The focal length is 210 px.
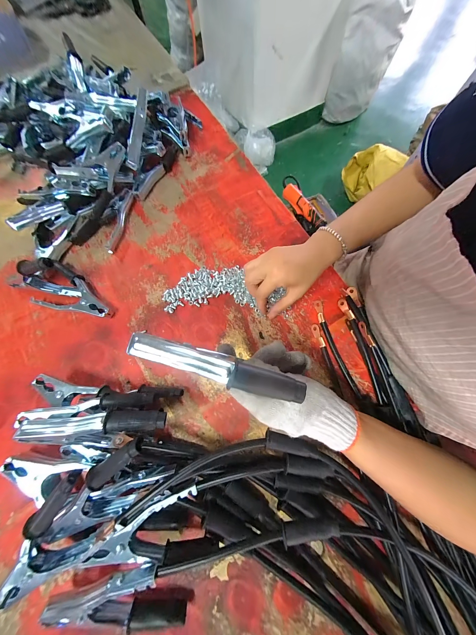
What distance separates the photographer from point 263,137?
1470 millimetres

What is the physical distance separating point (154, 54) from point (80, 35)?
259 mm

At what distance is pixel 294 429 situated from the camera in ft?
0.647

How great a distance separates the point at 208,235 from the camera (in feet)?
1.329

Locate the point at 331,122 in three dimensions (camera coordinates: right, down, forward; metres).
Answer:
(0.760, -1.590, 1.695)

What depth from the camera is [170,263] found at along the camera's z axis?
0.382 metres

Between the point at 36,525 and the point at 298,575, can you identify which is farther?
the point at 298,575

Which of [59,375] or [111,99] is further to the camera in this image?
[111,99]

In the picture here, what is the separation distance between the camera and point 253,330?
1.125ft

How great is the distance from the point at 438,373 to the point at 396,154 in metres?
1.714

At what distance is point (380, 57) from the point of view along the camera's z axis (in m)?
1.373

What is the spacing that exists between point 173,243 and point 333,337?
0.332 m

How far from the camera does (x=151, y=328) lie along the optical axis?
344 mm

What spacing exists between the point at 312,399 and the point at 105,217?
494 mm

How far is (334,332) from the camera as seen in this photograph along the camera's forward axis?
13.24 inches

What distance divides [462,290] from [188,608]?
426mm

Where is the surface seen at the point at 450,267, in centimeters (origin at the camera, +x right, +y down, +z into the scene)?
(15.0, -3.6, 14.6)

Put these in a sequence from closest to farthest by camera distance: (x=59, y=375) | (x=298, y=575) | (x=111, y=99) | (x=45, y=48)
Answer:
(x=298, y=575) → (x=59, y=375) → (x=111, y=99) → (x=45, y=48)

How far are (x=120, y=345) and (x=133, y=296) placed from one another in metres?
0.086

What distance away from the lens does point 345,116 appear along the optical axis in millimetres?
1637

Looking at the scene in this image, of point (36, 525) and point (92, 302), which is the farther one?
point (92, 302)

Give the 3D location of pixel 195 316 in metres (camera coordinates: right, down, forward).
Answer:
(-0.071, -0.002, 0.350)

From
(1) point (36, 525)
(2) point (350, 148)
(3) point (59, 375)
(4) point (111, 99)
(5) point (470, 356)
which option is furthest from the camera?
(2) point (350, 148)
